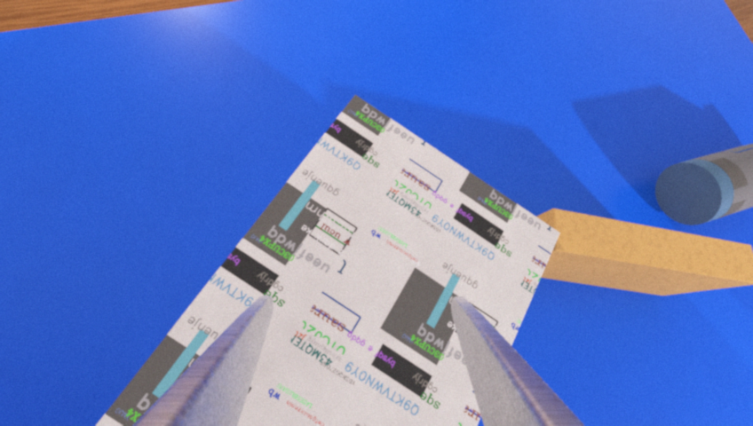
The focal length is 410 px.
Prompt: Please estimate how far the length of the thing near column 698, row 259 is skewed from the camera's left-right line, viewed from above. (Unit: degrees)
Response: Roughly 6°

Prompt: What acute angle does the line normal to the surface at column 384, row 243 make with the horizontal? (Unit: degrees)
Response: Roughly 90°

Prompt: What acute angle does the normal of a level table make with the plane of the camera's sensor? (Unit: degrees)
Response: Roughly 68°

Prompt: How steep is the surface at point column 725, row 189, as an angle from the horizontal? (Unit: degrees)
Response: Roughly 15°

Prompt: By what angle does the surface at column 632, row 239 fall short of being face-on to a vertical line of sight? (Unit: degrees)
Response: Roughly 0°

